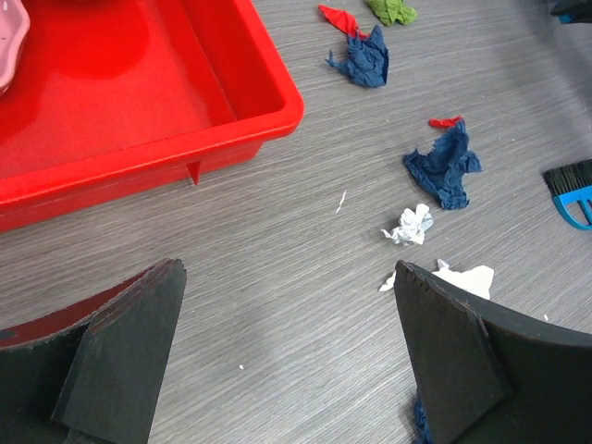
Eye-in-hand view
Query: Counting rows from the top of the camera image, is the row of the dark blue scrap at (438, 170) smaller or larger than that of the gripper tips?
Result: Smaller
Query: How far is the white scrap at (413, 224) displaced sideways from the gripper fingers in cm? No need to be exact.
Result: 11 centimeters to the right
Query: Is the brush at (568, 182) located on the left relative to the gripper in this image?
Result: No
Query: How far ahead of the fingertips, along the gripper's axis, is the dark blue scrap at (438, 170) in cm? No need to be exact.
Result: About 17 centimeters
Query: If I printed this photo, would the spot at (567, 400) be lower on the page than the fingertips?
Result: Yes
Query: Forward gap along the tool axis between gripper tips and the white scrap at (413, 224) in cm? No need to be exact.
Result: About 12 centimeters
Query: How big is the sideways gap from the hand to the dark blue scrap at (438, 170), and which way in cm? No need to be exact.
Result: 14 centimeters to the right
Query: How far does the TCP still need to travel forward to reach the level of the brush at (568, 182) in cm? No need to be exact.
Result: About 23 centimeters
